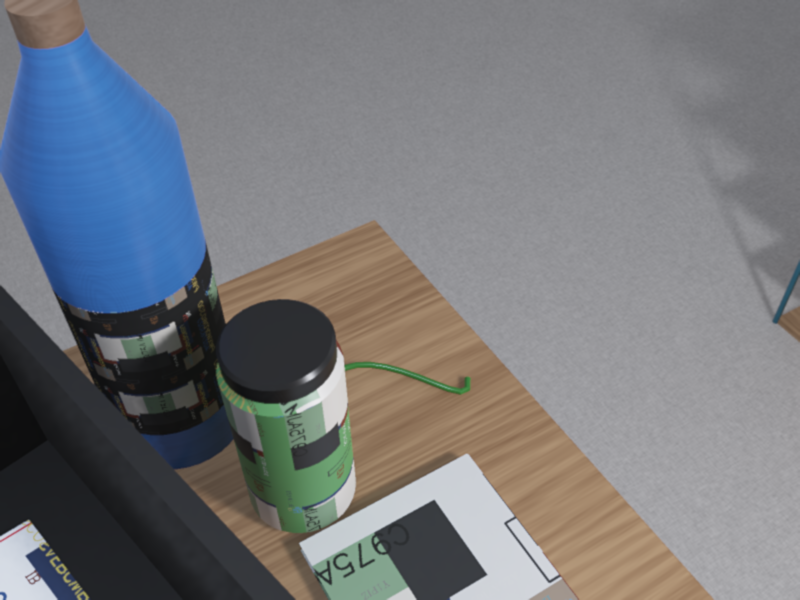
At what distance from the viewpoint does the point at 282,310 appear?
1.556 feet

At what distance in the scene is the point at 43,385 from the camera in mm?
460

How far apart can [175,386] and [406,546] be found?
0.553ft

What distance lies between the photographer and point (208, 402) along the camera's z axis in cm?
55.1

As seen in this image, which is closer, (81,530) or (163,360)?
(163,360)

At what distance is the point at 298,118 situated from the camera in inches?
95.08

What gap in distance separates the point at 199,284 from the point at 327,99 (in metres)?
2.06

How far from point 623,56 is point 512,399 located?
2.21 meters

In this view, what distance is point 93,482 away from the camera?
53.1 cm

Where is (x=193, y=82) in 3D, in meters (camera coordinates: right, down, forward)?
(-0.597, -0.628, 2.542)

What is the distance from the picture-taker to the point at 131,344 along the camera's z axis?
48.7 centimetres

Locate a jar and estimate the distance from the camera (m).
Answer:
(288, 412), 0.452 m

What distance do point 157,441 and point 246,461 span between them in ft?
0.29

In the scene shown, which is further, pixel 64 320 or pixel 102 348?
pixel 64 320

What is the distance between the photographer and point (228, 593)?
14.97 inches

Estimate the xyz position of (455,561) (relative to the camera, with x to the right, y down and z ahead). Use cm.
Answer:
(3.3, 15.6, 52.4)

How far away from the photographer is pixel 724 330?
73.75 inches

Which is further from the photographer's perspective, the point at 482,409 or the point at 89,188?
the point at 482,409
